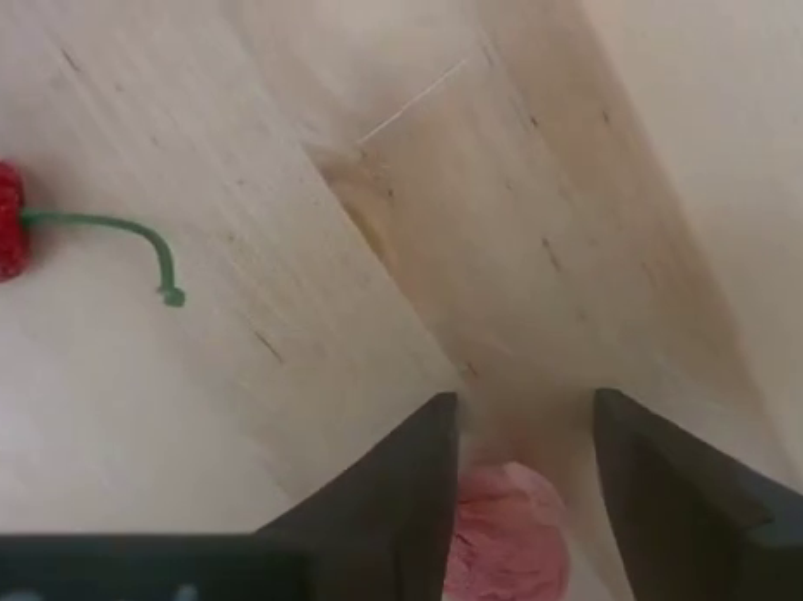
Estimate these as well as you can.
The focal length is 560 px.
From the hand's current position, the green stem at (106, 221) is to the left.
